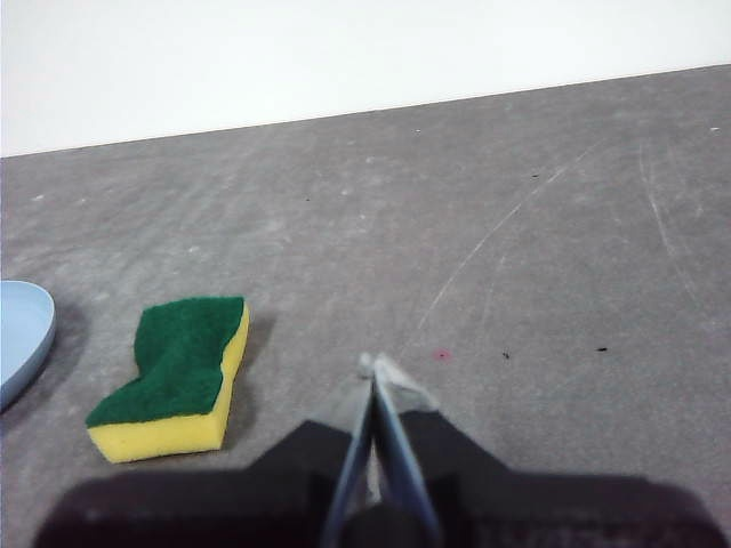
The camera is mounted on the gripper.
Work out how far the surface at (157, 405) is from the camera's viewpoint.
~26.6 cm
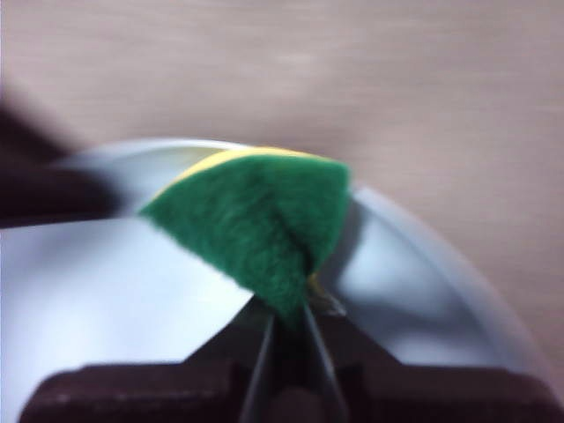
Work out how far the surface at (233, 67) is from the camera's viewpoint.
~42.1 cm
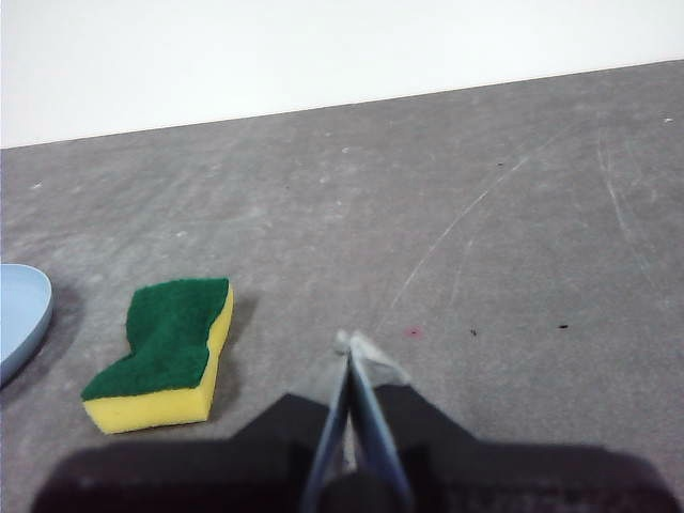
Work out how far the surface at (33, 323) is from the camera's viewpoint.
~36.3 cm
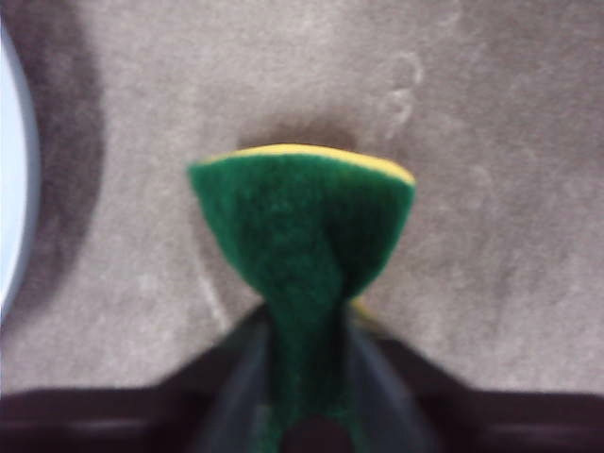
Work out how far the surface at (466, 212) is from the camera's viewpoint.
~14.9 cm
